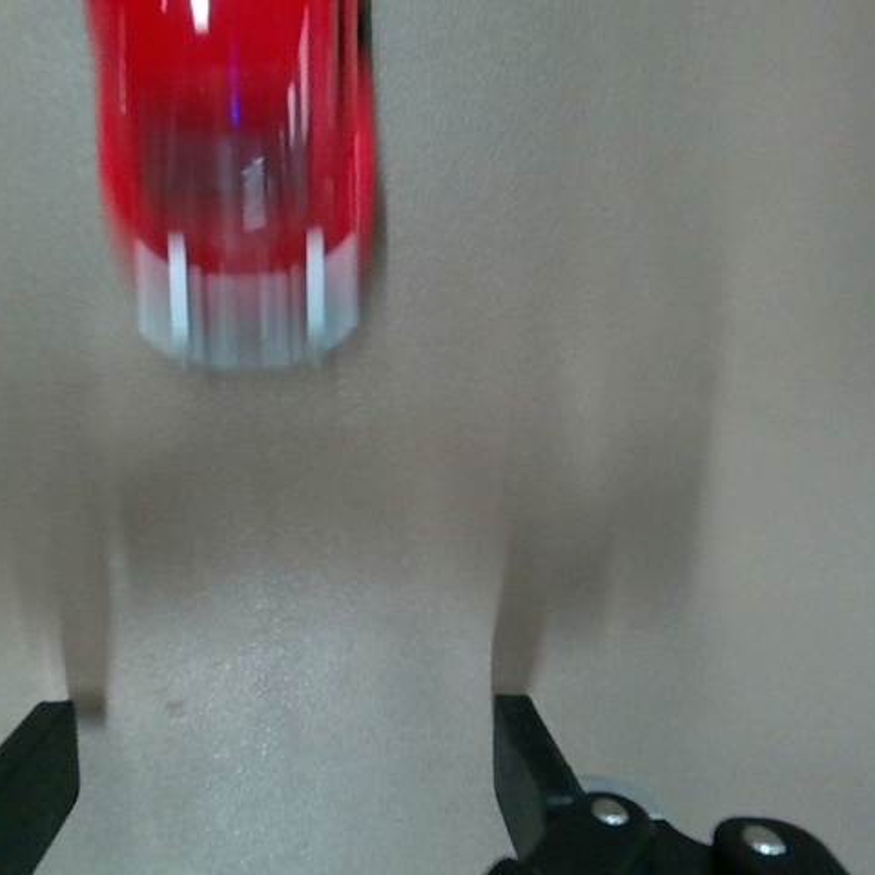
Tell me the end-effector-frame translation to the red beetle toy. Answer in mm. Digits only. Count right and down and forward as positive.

[-6, -112, -36]

